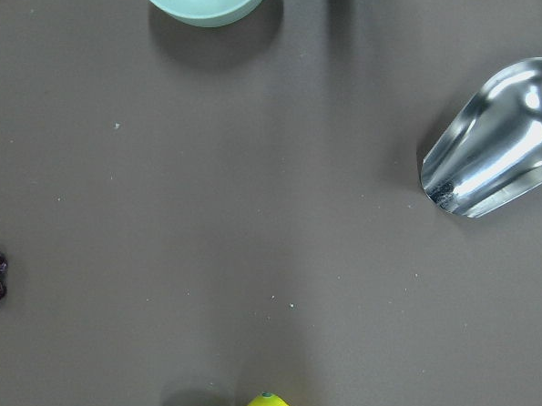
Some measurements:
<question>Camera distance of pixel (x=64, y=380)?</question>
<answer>0.421 metres.</answer>
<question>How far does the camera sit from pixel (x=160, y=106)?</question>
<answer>0.425 metres.</answer>
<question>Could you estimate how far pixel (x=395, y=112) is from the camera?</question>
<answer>0.398 metres.</answer>
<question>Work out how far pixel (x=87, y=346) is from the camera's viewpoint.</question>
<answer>0.420 metres.</answer>
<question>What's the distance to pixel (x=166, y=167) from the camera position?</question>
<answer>0.421 metres.</answer>
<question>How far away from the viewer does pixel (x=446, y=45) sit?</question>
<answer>0.396 metres.</answer>
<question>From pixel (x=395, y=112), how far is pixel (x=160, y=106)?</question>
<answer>0.231 metres.</answer>
